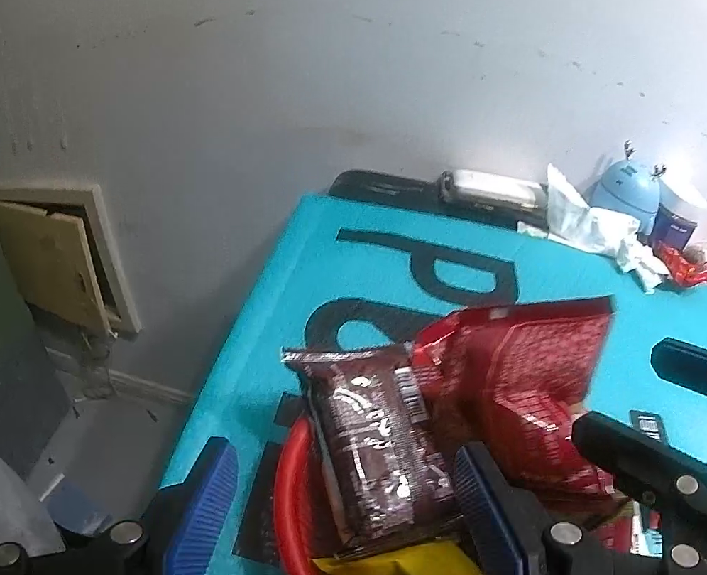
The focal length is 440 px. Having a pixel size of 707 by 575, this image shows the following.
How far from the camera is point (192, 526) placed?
75mm

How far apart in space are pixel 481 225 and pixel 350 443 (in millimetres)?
348

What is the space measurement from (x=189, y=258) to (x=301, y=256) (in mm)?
424

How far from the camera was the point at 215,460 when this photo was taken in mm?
99

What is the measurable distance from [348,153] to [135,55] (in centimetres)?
34.7

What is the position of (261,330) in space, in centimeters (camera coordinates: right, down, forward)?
(-6.6, 3.0, 30.9)

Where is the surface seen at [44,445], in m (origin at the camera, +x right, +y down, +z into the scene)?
(-0.842, 0.406, 0.906)

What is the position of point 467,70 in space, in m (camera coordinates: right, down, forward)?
(0.135, -0.259, 0.460)

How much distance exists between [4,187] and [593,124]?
1051 mm

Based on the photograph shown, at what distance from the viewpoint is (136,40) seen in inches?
19.45

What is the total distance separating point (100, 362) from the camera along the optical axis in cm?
101.4

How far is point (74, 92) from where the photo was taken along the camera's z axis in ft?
1.81

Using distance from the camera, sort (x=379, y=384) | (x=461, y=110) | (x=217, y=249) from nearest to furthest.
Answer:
(x=379, y=384) < (x=461, y=110) < (x=217, y=249)

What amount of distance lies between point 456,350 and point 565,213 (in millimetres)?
353

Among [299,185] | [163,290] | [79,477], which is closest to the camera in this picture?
[299,185]

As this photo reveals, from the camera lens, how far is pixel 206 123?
0.57 m

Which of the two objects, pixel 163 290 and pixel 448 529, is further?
pixel 163 290

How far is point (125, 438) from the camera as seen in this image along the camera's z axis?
3.273ft

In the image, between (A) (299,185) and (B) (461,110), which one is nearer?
(B) (461,110)

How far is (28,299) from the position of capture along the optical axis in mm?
852

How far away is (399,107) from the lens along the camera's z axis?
1.661ft

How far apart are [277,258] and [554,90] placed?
0.38 metres

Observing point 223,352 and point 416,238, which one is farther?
point 416,238
